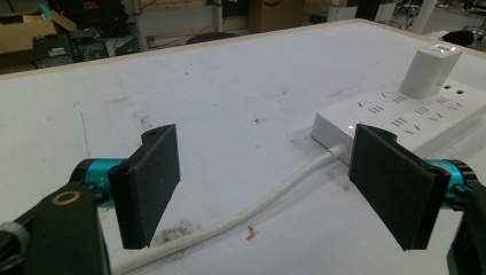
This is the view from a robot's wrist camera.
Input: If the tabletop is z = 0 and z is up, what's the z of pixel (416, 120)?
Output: Approximately 0.030 metres
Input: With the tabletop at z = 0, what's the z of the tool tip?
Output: Approximately 0.088 metres
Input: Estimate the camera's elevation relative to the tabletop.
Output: Approximately 0.165 metres
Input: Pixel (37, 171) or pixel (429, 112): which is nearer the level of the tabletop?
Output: Pixel (37, 171)
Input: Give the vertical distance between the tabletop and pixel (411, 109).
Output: Approximately 0.030 metres
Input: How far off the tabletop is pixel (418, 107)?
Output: Approximately 0.029 metres
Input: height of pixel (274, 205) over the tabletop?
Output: Approximately 0.000 metres
